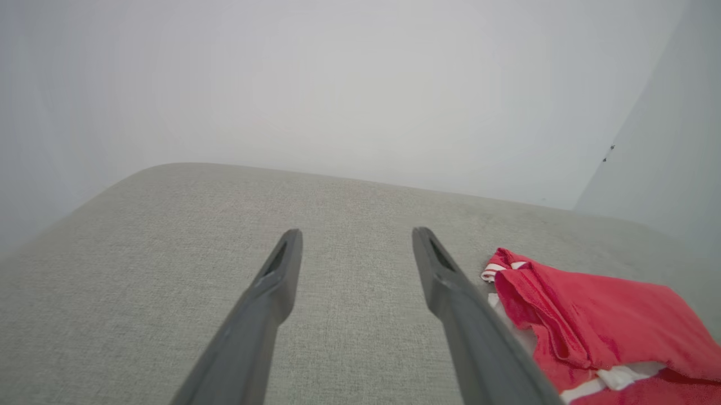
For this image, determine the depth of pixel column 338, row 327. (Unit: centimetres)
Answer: 22.7 centimetres.
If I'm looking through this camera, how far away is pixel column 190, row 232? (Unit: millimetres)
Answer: 306 millimetres.
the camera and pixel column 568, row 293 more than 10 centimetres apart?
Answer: Yep.
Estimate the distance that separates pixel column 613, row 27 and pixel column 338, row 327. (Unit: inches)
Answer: 31.3 inches.
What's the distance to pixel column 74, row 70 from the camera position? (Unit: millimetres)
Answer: 534 millimetres.
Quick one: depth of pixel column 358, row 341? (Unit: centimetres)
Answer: 21.8 centimetres.
